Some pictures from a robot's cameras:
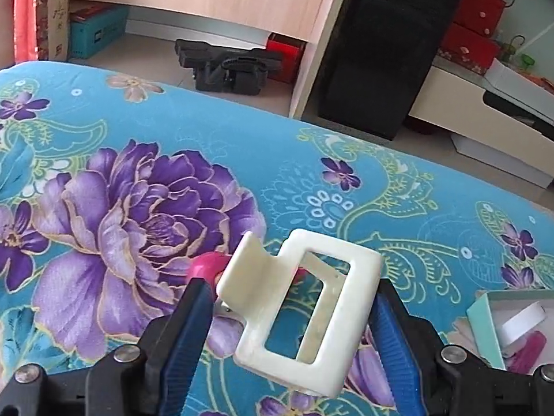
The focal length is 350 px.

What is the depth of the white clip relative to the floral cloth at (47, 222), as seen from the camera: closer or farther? Closer.
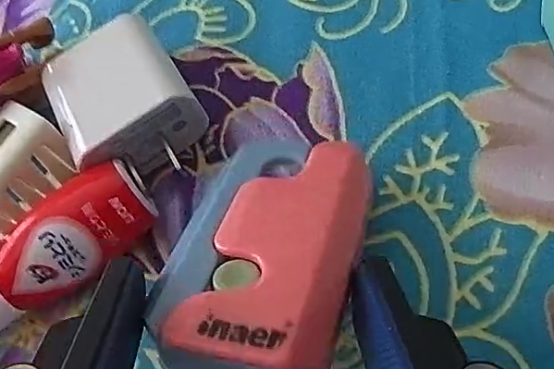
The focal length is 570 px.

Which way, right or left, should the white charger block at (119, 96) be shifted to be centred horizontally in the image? Right.
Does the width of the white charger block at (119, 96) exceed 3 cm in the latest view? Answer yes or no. Yes.
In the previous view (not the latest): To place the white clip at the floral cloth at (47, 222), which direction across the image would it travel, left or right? Left.
